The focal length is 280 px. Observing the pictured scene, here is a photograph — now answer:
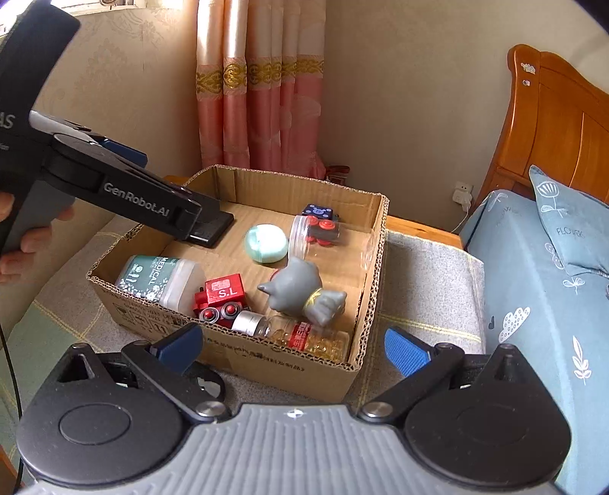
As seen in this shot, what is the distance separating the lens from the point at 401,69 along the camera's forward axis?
861 mm

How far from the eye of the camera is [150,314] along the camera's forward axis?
0.688 ft

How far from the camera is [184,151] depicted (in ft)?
1.94

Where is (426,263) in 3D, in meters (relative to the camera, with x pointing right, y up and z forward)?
(0.183, -0.003, 0.366)

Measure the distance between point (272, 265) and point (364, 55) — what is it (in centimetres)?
101.5

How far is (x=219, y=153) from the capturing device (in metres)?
0.59

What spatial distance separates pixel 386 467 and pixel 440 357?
0.05 metres

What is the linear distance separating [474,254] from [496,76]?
0.73 m

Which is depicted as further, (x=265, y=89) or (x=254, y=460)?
(x=265, y=89)

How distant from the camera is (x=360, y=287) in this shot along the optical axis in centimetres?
30.7

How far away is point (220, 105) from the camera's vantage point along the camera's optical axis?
517 millimetres

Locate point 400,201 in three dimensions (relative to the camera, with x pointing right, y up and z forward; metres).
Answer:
(0.494, 0.278, 1.243)

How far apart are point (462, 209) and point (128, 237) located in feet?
4.33

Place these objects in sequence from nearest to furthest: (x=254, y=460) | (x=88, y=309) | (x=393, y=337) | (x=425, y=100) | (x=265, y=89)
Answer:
1. (x=254, y=460)
2. (x=393, y=337)
3. (x=88, y=309)
4. (x=265, y=89)
5. (x=425, y=100)

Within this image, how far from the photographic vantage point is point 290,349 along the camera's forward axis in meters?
0.18

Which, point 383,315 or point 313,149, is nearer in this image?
point 383,315

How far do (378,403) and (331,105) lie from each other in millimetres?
1211

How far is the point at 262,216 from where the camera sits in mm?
402

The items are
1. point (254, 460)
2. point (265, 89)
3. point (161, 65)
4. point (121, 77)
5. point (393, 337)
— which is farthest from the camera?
point (265, 89)

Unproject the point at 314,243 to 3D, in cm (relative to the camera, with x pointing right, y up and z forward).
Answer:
(2.5, 2.3, 36.3)

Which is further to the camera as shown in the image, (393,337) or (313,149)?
(313,149)

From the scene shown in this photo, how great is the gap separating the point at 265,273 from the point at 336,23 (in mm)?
1073

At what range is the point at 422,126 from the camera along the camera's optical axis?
984mm
